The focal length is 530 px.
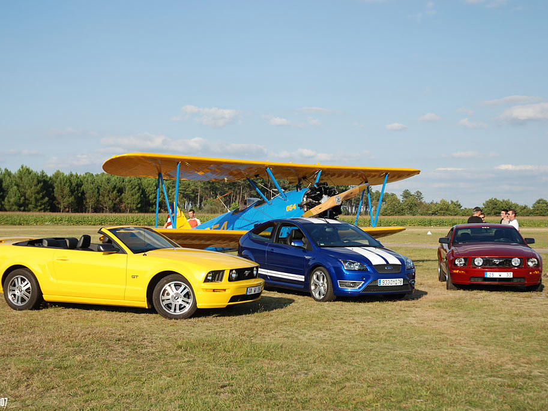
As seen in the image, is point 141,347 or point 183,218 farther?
point 183,218

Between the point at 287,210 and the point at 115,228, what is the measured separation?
8.74m

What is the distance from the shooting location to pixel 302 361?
519 cm

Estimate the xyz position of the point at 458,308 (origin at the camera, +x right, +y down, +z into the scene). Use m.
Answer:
(2.97, 1.66, 8.62)

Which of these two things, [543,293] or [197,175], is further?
[197,175]

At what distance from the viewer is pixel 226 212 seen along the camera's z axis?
60.1ft

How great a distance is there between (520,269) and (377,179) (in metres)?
10.2

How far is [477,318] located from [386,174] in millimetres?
11929

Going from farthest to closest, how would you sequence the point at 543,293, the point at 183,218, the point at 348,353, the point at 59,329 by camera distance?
the point at 183,218 → the point at 543,293 → the point at 59,329 → the point at 348,353

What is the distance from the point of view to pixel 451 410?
12.8 feet

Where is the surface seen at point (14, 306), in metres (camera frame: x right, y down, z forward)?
(-3.91, 1.53, 7.94)

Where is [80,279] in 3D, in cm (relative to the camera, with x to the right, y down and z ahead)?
(-282, 109, 771)

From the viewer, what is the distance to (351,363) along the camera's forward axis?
16.9 ft

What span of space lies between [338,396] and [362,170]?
1496 cm

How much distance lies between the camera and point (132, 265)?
7538 millimetres

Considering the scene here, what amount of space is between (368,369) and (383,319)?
2763 mm

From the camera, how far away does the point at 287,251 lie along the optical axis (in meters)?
10.1

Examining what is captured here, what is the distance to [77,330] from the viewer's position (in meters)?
6.50

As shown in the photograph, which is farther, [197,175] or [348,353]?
[197,175]

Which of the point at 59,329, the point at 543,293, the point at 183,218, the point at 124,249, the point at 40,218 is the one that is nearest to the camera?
the point at 59,329

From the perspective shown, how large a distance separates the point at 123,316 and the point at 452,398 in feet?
16.2

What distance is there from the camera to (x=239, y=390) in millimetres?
4273

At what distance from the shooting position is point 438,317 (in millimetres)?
7839
